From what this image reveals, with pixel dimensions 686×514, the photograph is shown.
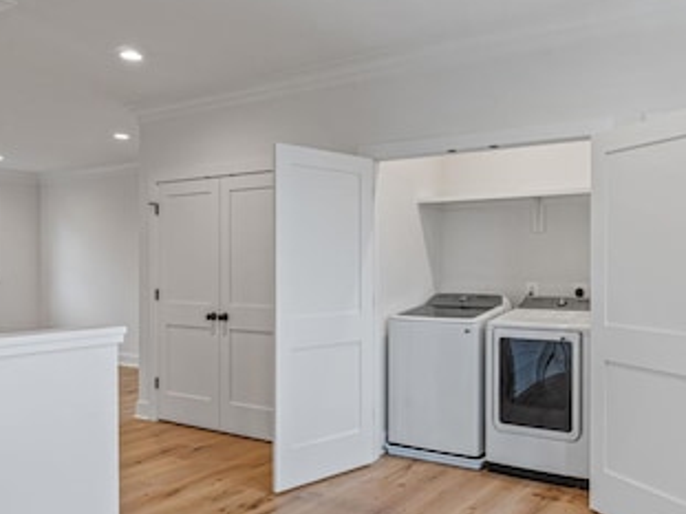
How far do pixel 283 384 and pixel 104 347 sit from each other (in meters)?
1.18

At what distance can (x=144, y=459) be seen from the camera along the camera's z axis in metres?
4.10

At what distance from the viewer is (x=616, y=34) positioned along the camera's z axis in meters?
3.03

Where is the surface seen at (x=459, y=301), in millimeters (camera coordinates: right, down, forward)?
(851, 321, 4287)

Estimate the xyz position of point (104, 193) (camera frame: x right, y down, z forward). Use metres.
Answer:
(-2.97, -0.78, 8.39)

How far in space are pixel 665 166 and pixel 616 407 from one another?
116 cm

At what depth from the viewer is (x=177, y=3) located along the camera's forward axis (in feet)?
10.8

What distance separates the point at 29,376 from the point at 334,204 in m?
1.93

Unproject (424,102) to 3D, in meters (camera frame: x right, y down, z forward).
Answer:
(0.51, -0.92, 3.73)

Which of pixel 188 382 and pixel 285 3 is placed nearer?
pixel 285 3

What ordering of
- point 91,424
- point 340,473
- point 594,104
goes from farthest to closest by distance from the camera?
point 340,473 → point 594,104 → point 91,424

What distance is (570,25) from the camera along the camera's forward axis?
10.3ft

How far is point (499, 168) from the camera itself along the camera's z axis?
427 cm

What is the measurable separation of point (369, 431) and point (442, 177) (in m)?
1.96

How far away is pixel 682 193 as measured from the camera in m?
2.48

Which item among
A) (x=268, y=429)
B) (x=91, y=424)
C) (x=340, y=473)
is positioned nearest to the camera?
(x=91, y=424)

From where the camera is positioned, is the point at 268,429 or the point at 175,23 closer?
the point at 175,23

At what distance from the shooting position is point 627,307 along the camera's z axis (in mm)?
2751

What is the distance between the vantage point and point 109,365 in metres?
2.46

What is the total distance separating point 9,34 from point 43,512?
2.76 m

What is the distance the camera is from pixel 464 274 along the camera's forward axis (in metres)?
4.63

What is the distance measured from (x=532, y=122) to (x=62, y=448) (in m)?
2.67

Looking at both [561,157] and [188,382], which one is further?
[188,382]
